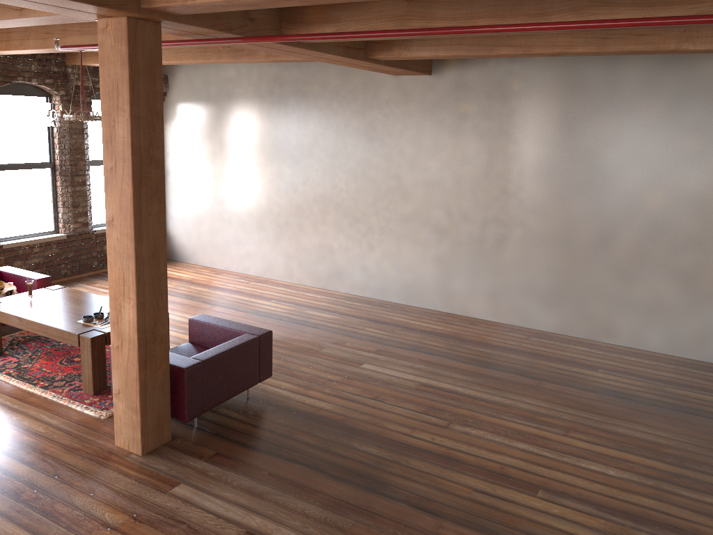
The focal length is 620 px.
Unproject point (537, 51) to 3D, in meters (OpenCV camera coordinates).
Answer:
(1.62, -1.68, 5.54)

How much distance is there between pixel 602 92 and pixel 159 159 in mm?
5003

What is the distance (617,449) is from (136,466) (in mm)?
3651

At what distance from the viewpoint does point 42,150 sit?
8.85 metres

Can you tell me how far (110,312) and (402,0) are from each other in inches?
123

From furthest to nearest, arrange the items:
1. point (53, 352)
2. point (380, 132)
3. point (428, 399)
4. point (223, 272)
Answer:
point (223, 272)
point (380, 132)
point (53, 352)
point (428, 399)

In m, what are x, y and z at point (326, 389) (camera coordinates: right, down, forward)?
(-0.28, 1.41, 5.78)

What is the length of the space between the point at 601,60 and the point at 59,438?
6.49 metres

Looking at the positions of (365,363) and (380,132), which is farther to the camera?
(380,132)

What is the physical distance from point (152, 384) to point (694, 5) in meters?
4.36

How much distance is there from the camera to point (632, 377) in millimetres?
6302

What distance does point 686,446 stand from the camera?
4937mm

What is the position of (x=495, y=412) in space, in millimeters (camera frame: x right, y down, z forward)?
(1220, 1525, 5417)

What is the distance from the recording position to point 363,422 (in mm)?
5159

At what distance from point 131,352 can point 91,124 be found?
3110 mm

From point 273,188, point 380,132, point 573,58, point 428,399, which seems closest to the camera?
point 428,399

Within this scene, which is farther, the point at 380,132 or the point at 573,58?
the point at 380,132

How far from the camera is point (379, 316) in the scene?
799 cm

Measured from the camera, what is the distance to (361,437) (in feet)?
16.1

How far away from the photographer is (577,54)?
553cm

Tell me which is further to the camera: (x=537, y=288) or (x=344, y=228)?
(x=344, y=228)

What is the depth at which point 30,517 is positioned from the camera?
3.81 meters

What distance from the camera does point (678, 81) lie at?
6.54 meters
